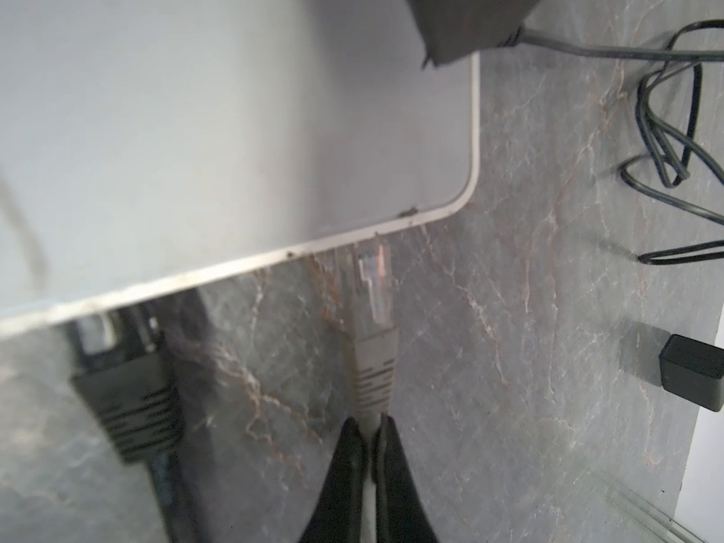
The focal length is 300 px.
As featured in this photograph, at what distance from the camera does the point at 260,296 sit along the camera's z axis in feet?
0.255

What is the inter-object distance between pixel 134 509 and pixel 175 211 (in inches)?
2.69

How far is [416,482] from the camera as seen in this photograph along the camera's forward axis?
127 mm

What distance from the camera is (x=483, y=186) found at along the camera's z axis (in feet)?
0.351

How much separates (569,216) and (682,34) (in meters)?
0.117

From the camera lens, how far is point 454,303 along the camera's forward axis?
0.372 feet

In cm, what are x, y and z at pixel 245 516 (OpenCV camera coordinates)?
(-3.4, 6.6, 9.1)

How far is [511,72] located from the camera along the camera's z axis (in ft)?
0.332

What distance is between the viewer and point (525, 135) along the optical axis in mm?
112

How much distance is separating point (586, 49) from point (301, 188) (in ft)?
0.428

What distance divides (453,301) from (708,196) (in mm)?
261

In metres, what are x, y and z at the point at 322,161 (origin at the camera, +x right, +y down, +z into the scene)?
(-0.009, -0.025, 0.074)

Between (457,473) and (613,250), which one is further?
(613,250)

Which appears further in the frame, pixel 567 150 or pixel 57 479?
pixel 567 150

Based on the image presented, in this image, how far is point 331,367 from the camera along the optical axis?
3.68 inches

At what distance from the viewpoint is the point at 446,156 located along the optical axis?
0.094 metres

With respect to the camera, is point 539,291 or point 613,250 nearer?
point 539,291
